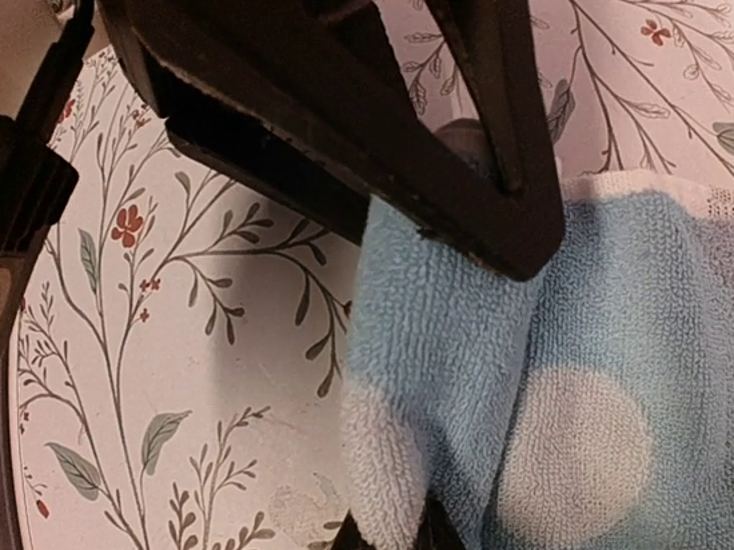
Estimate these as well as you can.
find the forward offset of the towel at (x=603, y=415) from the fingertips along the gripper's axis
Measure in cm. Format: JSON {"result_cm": 1.4}
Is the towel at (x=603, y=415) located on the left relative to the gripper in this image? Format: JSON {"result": false}
